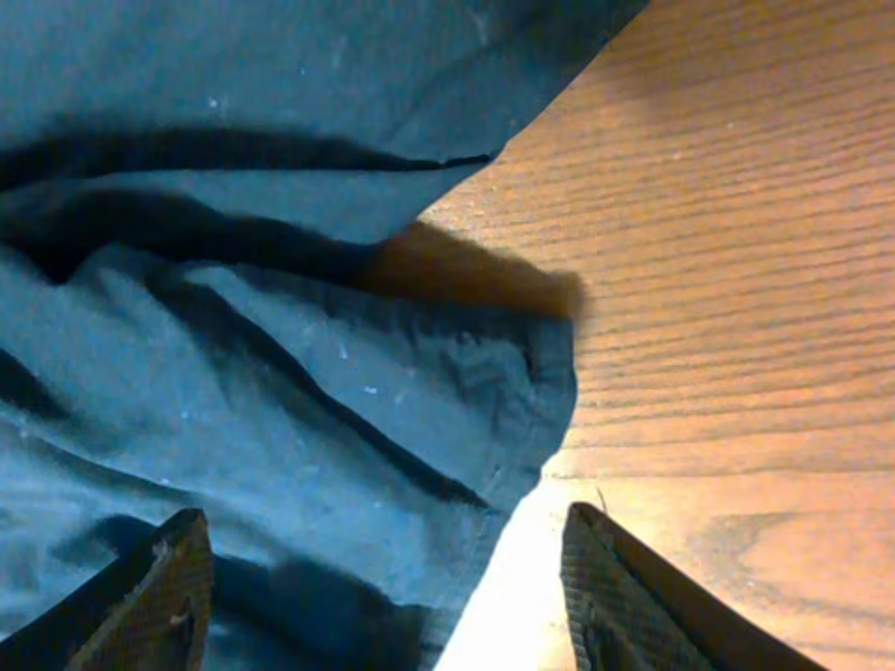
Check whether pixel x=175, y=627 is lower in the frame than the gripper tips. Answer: yes
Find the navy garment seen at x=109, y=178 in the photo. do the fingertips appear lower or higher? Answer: lower
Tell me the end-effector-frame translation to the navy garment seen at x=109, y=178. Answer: 0.086 metres to the left / 0.037 metres up / 0.119 metres forward
